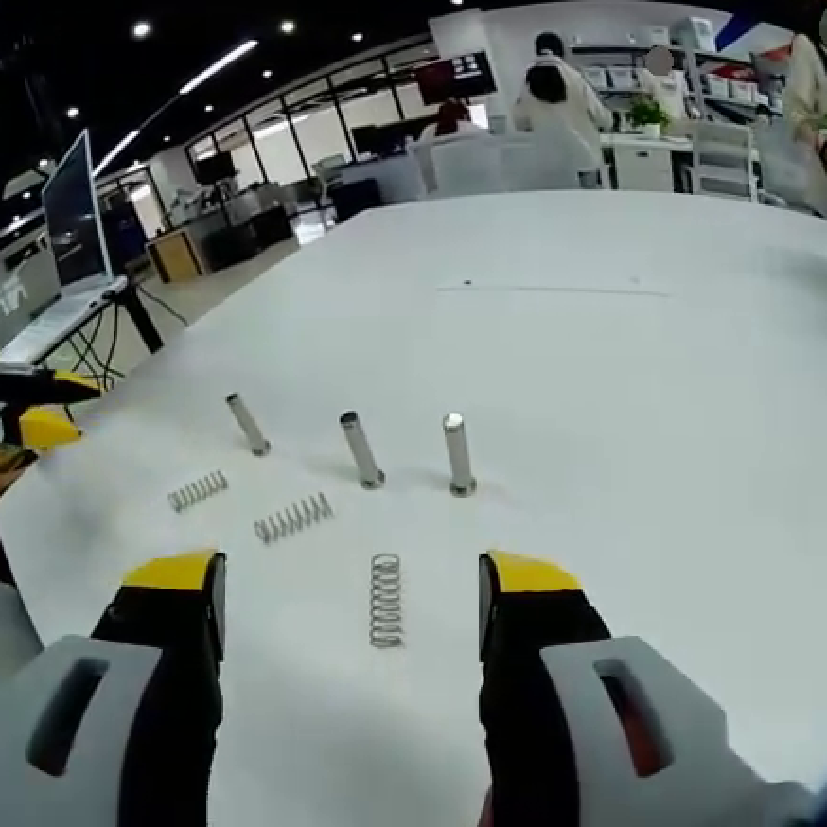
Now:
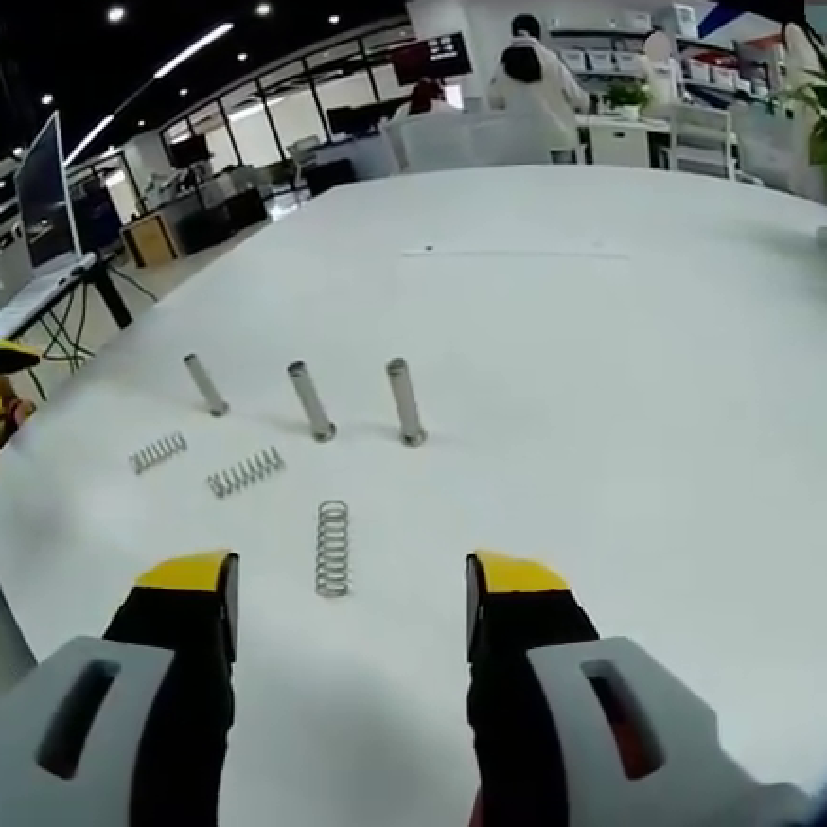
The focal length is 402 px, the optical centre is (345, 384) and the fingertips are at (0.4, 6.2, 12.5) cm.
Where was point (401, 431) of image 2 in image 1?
[452, 481]
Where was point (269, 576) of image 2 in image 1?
[318, 621]
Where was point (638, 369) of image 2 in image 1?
[679, 416]
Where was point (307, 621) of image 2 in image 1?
[359, 670]
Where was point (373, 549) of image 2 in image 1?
[425, 602]
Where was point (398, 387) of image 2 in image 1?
[454, 442]
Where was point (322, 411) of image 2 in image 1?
[372, 460]
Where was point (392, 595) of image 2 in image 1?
[442, 644]
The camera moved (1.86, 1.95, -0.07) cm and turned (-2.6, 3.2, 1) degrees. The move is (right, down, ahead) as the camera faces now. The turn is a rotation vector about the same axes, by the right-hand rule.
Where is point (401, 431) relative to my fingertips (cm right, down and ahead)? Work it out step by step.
Same point in image 1: (452, 481)
Lens distortion: too large to triangulate
Estimated depth ≈ 24.4 cm
Right of the camera = (x - centre x) · depth / focal length = (401 - 345) · 24.4 / 402 = 3.4 cm
Down from the camera = (y - centre y) · depth / focal length = (431 - 384) · 24.4 / 402 = 2.9 cm
From the fingertips = (right, down, depth) - fingertips = (3.4, 2.9, 24.4) - (0.4, 6.2, 12.5) = (3.0, -3.3, 11.9) cm
Is that point where the fingertips would close? no
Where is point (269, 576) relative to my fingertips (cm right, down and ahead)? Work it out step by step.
Same point in image 1: (318, 621)
Lens distortion: too large to triangulate
Estimated depth ≈ 19.5 cm
Right of the camera ≈ -4.0 cm
Down from the camera ≈ 10.2 cm
From the fingertips = (right, down, depth) - fingertips = (-4.0, 10.2, 19.5) - (0.4, 6.2, 12.5) = (-4.4, 4.0, 7.0) cm
Is that point where the fingertips would close? no
